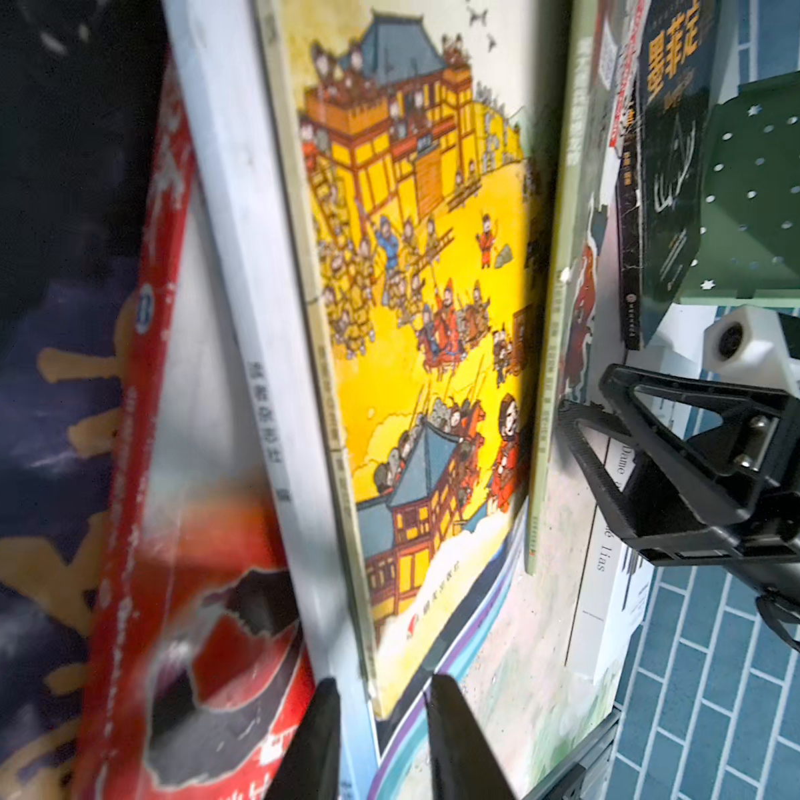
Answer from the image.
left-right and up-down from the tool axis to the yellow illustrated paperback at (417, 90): right: 0.01 meters, up: 0.11 meters
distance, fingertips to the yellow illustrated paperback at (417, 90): 0.11 meters
